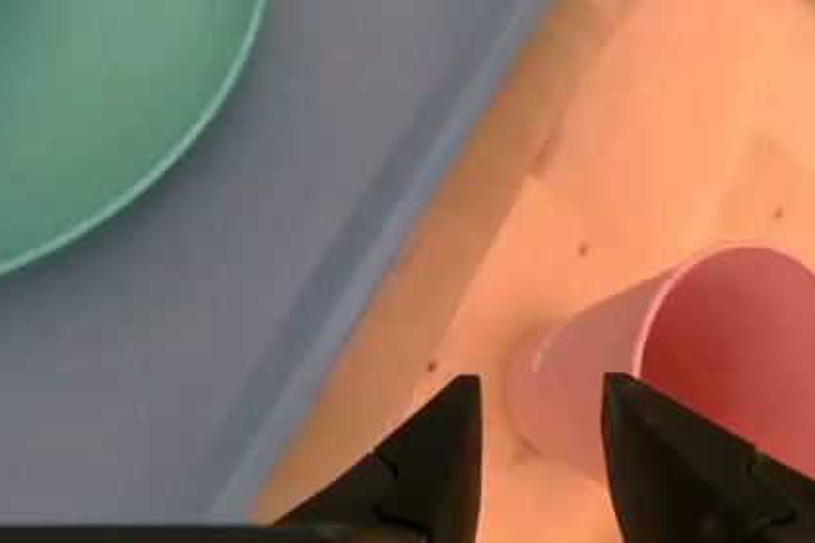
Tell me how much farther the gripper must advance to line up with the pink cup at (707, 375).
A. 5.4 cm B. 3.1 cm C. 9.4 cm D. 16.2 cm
C.
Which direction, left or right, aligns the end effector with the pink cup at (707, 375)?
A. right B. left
A.
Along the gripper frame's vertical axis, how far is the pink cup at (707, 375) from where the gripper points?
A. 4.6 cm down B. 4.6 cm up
A.
